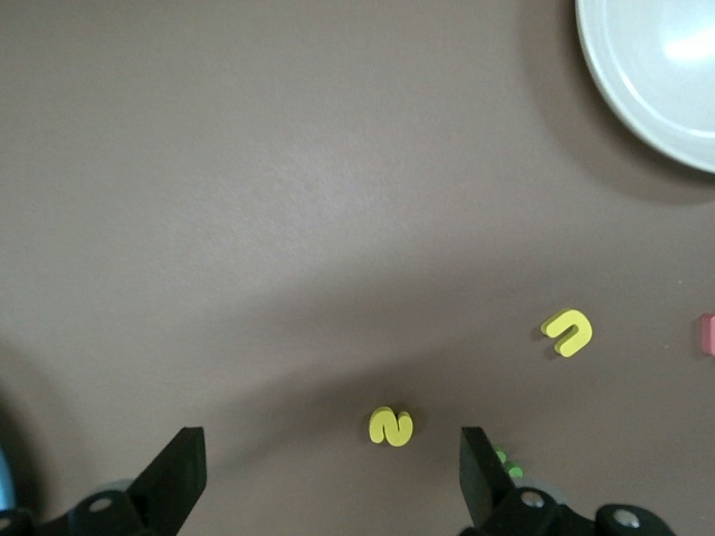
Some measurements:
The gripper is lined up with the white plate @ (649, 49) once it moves 18 centimeters to the right and 18 centimeters up.
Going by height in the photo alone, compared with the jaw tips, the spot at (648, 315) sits higher.
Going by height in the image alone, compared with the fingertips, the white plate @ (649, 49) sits higher.
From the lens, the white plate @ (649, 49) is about 25 centimeters away.
